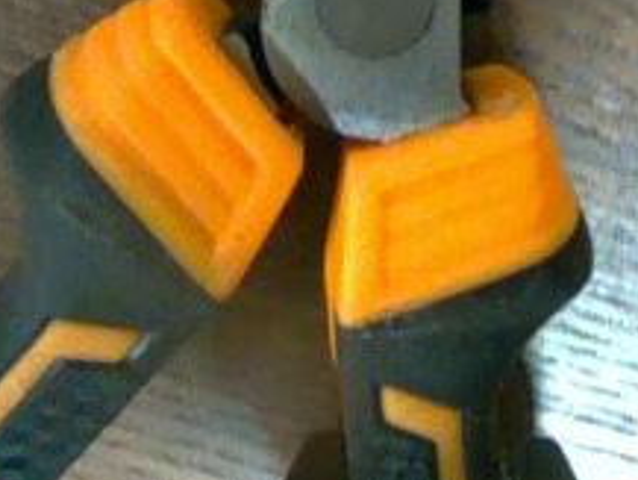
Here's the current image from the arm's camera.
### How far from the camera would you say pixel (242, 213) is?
about 0.075 m

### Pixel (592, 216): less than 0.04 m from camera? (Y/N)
N

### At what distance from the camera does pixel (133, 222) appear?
about 0.075 m

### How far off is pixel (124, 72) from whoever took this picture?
about 0.073 m

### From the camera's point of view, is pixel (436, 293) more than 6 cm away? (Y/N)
Y

